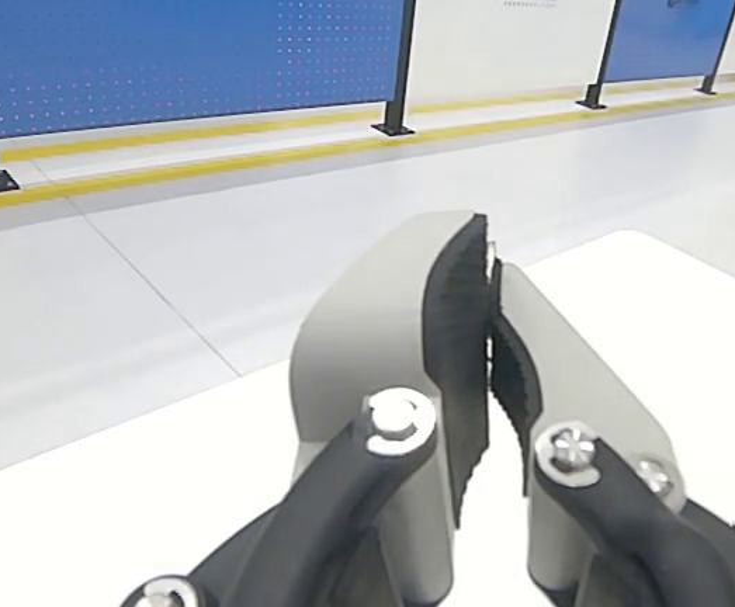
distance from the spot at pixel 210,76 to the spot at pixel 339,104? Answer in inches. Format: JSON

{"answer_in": 20.8}

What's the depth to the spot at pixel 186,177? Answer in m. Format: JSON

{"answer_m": 2.182}

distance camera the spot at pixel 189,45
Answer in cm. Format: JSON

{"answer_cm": 218.5}

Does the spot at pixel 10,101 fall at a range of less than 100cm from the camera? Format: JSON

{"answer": false}

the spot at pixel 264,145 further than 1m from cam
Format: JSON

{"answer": true}

